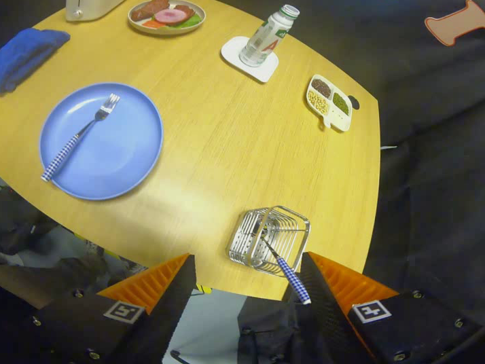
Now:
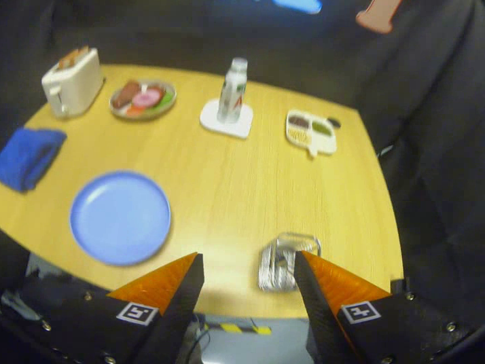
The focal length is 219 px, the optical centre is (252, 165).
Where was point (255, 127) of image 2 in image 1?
[277, 77]
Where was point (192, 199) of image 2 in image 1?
[183, 134]
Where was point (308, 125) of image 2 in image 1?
[329, 94]
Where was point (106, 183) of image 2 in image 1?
[98, 92]
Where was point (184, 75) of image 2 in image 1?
[219, 5]
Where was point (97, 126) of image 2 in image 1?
[106, 33]
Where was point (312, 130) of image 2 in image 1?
[331, 100]
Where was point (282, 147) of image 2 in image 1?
[297, 106]
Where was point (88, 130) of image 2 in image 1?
[95, 35]
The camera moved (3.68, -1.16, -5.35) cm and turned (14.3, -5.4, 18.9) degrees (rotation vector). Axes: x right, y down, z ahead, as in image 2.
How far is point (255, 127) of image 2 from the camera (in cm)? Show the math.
Match in image 1: (277, 77)
Lens distortion: too large to triangulate
Depth ≈ 57.1 cm
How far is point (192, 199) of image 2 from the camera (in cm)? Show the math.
Match in image 1: (183, 134)
Lens distortion: too large to triangulate
Depth ≈ 40.5 cm
